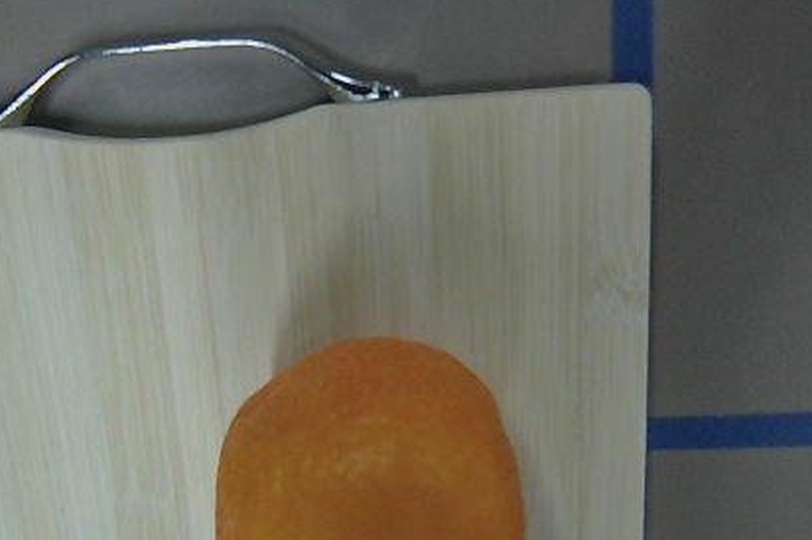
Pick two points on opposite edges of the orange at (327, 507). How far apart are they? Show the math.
True span ≈ 6.6 cm
Edge pixels: (215, 507), (523, 507)
Span in pixels = 523 - 215 = 308 px
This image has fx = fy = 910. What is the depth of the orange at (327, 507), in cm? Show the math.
Depth = focal length · true span / span in pixels = 910 · 6.6 / 308 = 19.5 cm
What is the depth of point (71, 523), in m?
0.27
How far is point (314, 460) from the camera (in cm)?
18.6
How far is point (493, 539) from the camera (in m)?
0.19
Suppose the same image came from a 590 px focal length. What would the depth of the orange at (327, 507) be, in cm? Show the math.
Depth = focal length · true span / span in pixels = 590 · 6.6 / 308 = 12.6 cm
